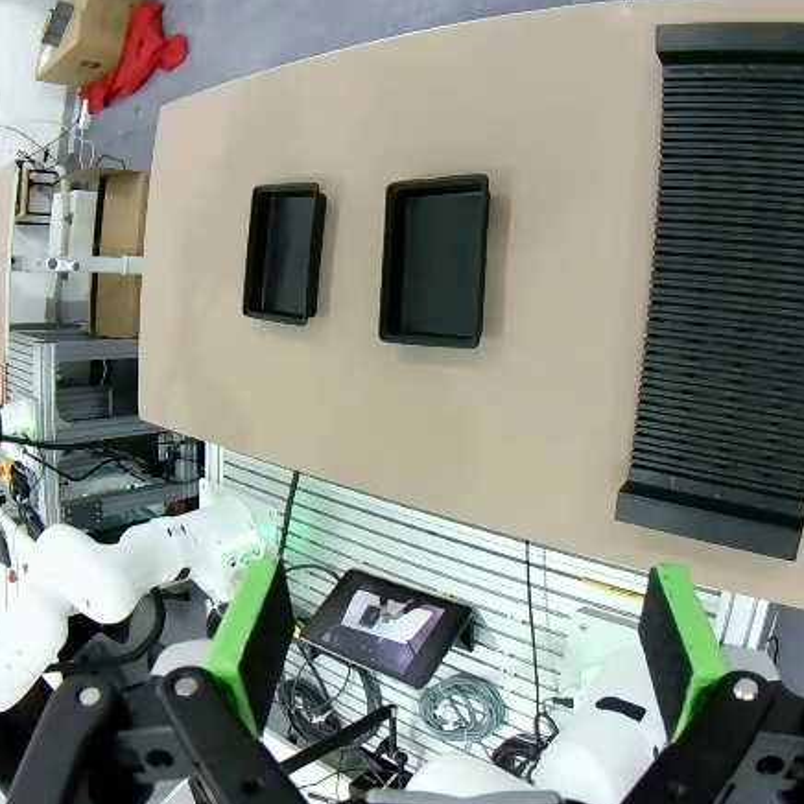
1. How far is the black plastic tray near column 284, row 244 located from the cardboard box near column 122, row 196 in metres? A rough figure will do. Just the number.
1.63
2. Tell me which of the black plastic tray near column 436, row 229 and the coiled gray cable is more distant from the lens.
coiled gray cable
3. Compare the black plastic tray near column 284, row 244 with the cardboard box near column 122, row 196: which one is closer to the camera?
black plastic tray
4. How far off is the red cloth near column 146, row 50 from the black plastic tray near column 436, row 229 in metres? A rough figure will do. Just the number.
2.52
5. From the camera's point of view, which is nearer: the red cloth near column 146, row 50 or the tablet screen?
tablet screen
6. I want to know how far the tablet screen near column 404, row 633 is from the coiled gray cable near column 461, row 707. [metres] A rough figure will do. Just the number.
0.17
